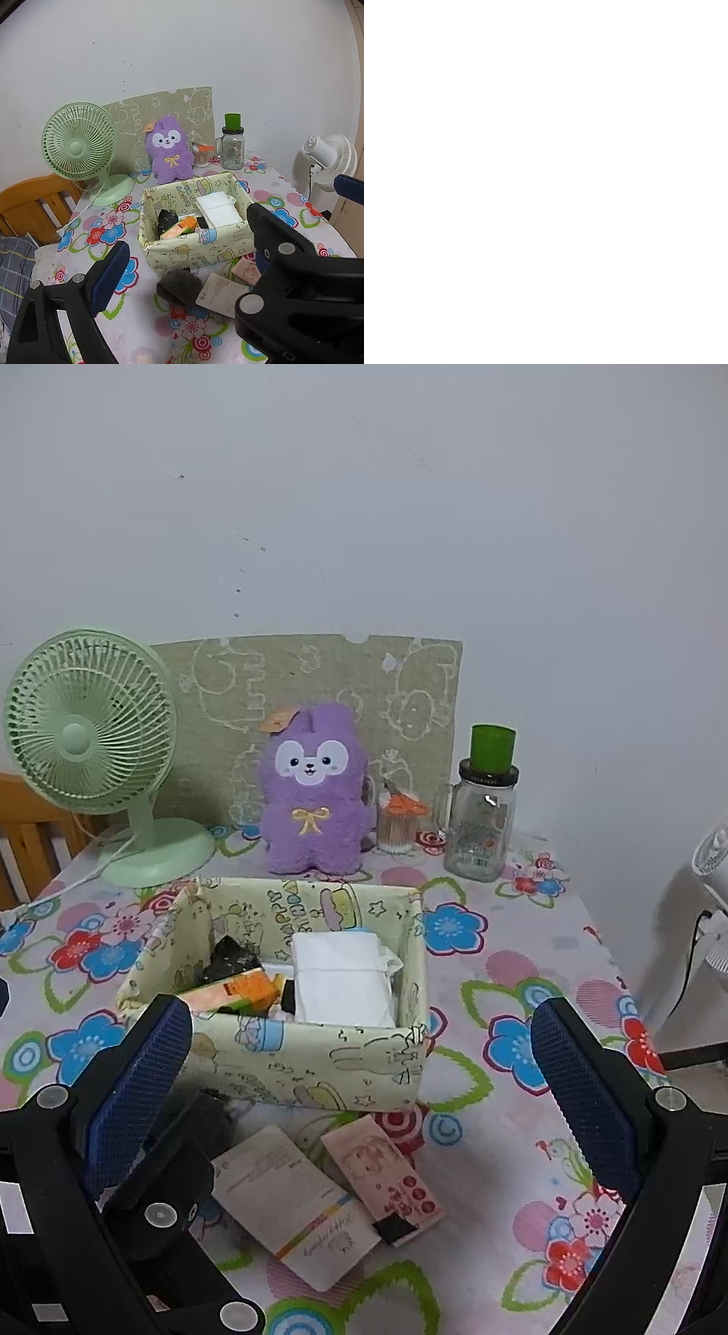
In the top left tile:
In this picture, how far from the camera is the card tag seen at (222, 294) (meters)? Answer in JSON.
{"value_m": 0.220}

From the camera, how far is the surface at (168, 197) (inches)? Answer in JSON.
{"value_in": 14.6}

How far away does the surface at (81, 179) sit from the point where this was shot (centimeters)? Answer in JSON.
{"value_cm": 43.4}

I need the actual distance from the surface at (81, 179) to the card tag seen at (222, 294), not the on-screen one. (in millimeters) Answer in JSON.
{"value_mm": 449}

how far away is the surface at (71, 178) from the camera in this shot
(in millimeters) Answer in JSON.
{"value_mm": 420}

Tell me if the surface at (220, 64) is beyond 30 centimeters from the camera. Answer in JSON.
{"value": true}

